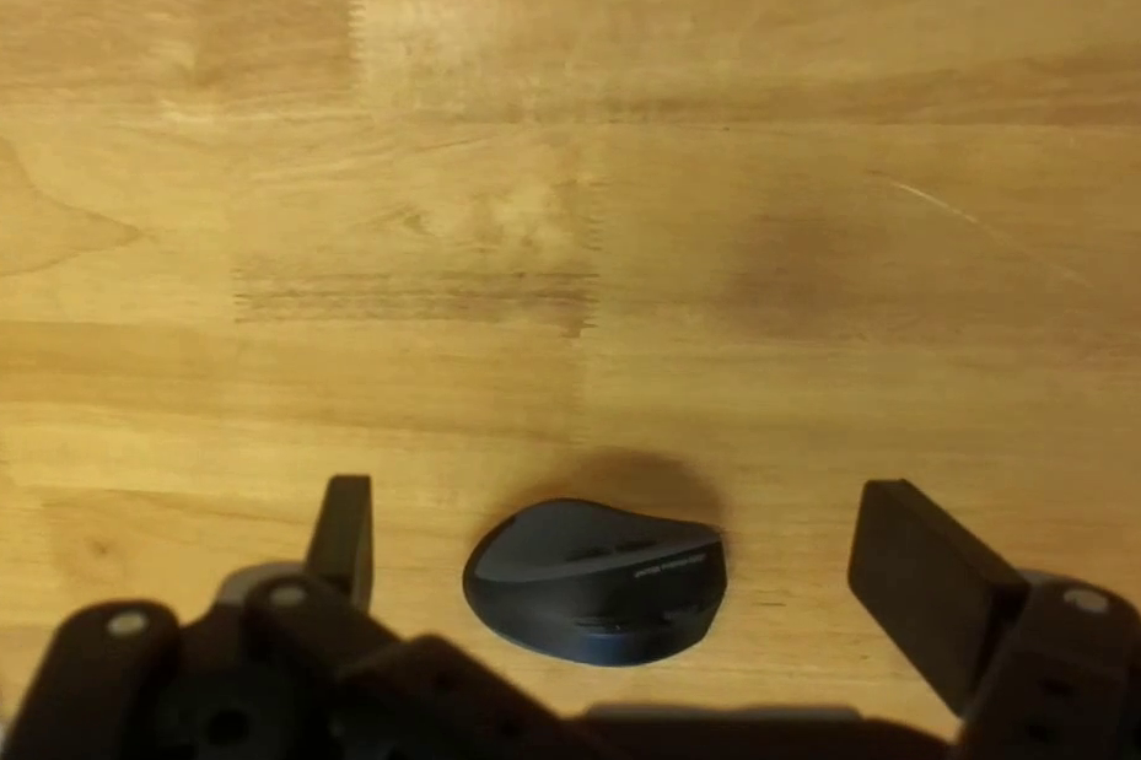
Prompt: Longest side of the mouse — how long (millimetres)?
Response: 101

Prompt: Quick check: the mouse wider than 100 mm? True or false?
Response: false

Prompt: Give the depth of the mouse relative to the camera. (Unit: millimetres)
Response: 341

